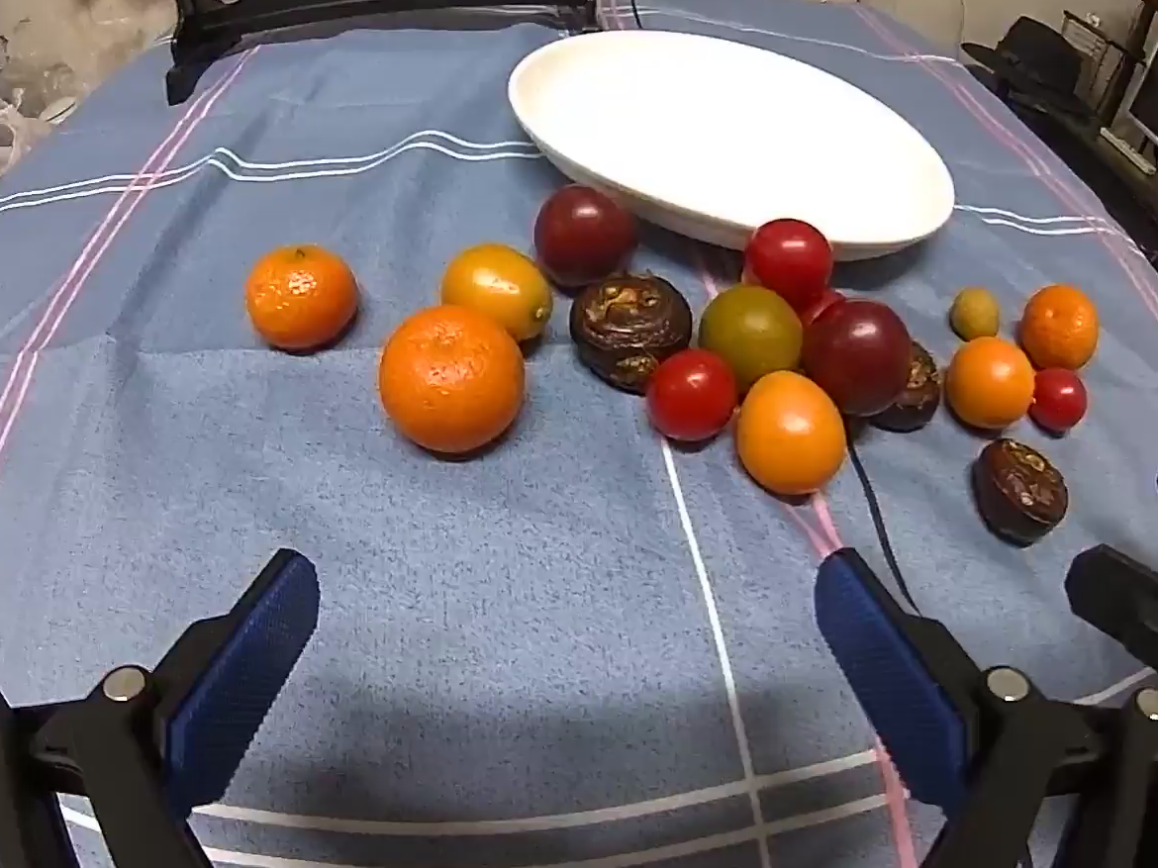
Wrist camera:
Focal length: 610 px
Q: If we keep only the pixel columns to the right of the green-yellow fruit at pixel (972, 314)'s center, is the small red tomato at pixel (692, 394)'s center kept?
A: No.
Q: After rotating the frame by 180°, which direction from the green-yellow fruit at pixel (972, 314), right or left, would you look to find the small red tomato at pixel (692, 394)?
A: Right.
